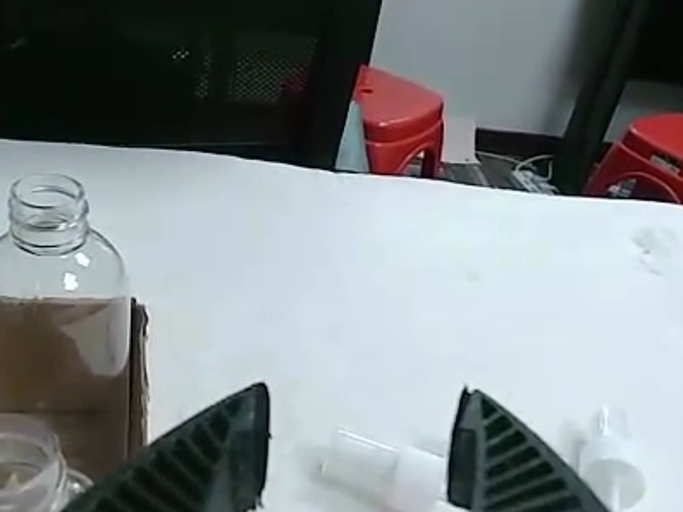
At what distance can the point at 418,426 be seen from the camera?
0.344 meters

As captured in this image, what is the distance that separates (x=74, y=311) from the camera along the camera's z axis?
0.779ft

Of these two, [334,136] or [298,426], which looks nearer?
[298,426]

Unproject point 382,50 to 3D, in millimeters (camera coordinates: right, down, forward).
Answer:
(111, -554, 2133)

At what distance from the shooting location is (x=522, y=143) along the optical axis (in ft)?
7.509

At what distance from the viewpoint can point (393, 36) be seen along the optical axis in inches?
82.94

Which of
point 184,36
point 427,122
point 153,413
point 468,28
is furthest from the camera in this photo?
point 468,28

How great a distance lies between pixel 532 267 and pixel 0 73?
453 mm

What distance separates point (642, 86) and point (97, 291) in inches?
81.42

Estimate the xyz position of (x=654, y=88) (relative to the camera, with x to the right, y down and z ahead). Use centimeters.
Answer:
(81.3, -43.4, 207.3)

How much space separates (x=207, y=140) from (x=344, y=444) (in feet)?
1.456

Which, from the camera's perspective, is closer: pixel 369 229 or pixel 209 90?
pixel 369 229

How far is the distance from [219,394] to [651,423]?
21.0 cm

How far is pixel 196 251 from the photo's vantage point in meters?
0.423

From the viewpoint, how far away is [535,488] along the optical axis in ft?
0.347

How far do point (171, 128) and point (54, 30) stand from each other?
0.401ft

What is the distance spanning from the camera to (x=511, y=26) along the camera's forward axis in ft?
6.890

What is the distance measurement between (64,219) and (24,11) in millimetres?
449

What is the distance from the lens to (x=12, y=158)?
47.5 centimetres

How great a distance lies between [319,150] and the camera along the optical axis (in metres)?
0.733

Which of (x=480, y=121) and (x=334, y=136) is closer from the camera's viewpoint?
(x=334, y=136)

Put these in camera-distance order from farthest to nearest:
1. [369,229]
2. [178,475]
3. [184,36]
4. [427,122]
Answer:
[427,122] → [184,36] → [369,229] → [178,475]

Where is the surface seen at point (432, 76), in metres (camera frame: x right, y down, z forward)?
(0.251, -0.495, 2.179)
